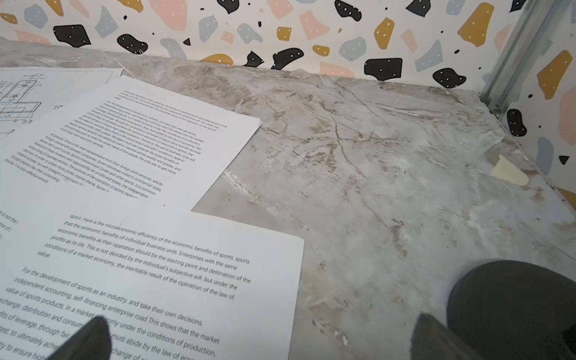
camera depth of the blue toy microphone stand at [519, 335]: 193 mm
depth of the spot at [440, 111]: 402 mm
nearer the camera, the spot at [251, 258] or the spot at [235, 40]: the spot at [251, 258]
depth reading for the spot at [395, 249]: 244 mm
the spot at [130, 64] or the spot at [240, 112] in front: the spot at [240, 112]
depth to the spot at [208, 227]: 233 mm
